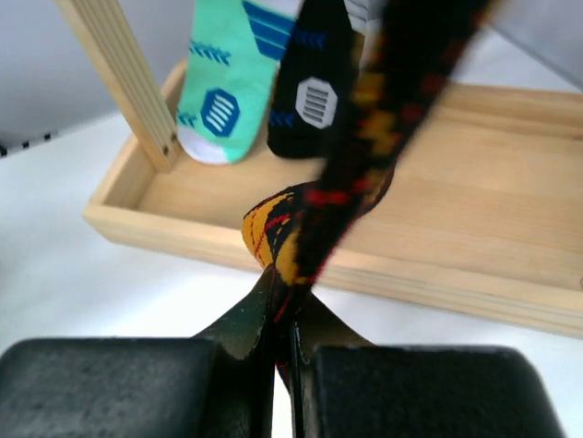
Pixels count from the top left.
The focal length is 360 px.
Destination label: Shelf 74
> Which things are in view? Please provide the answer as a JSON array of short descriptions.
["black gripper jaws", "black fabric item with red and yellow pattern", "light wooden tray", "upright wooden post", "mint green fabric item with blue markings", "black fabric item with a white striped emblem"]
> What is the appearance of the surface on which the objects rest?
The objects rest on a plain white surface.
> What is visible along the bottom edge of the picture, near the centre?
The two black jaws of a gripper are visible there.
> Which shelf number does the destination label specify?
Shelf 74
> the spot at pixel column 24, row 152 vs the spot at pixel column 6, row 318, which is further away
spot at pixel column 24, row 152
